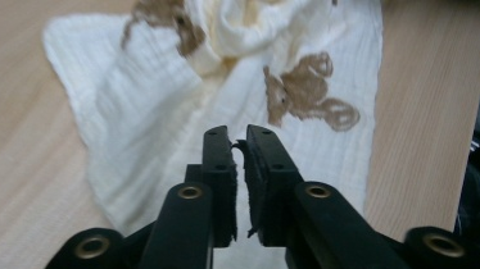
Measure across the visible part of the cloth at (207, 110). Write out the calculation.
Actual size ≈ 20.8 cm
Edges: (77, 123), (375, 94)
Size in the image = √((375 − 77)² + (123 − 94)²) = 299 px
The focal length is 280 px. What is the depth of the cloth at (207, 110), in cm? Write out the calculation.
Distance = focal length × actual size / size in the image = 280 × 20.8 / 299 = 19.5 cm
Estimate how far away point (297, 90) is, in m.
0.200
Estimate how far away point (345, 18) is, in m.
0.245
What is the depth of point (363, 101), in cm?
20.3
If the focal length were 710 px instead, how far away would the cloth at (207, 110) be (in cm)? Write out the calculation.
Distance = focal length × actual size / size in the image = 710 × 20.8 / 299 = 49.4 cm
